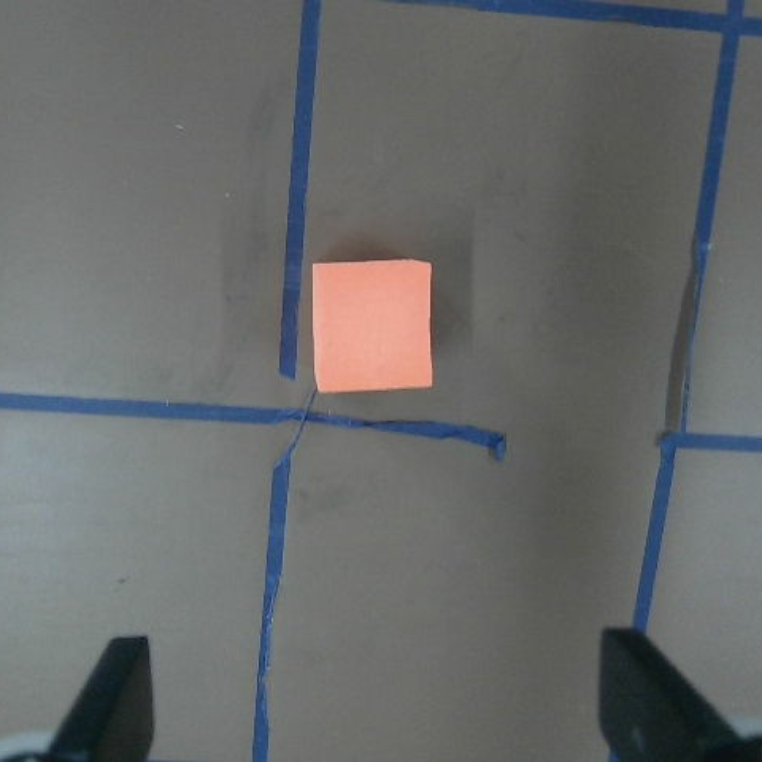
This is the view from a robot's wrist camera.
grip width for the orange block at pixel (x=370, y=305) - 59 millimeters.
